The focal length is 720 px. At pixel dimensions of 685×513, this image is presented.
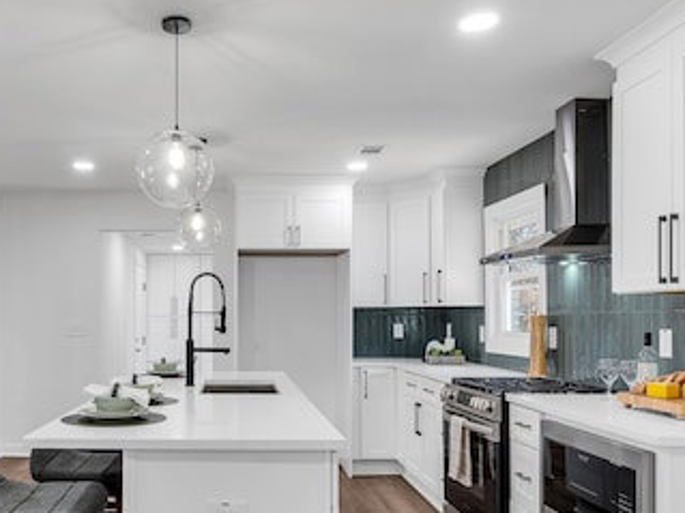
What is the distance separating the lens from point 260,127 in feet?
14.5

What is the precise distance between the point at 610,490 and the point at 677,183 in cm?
118

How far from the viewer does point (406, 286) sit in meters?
6.06

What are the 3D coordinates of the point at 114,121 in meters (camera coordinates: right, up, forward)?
(-1.32, 0.79, 4.14)

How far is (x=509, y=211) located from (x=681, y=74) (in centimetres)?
240

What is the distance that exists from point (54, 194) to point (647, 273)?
15.9 ft

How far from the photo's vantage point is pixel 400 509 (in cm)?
477

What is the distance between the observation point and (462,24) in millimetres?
3084

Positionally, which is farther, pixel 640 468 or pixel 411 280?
pixel 411 280

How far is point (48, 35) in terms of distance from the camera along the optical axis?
2.89 meters

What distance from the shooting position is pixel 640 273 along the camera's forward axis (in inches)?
128

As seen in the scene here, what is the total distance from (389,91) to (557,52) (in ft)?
2.61

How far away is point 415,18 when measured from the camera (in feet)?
9.81

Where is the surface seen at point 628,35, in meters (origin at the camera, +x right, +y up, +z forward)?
(1.12, 0.88, 3.30)

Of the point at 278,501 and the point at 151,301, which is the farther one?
the point at 151,301

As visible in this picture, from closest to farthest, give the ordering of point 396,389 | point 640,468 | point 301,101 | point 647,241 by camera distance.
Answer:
point 640,468
point 647,241
point 301,101
point 396,389

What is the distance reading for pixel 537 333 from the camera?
15.4 feet

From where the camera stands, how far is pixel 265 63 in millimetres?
3365

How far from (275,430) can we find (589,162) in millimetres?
2335

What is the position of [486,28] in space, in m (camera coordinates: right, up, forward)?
(0.55, 0.90, 3.14)

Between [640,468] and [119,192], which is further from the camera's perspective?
[119,192]

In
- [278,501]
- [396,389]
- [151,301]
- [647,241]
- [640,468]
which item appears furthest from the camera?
[151,301]

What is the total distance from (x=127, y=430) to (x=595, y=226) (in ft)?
8.47
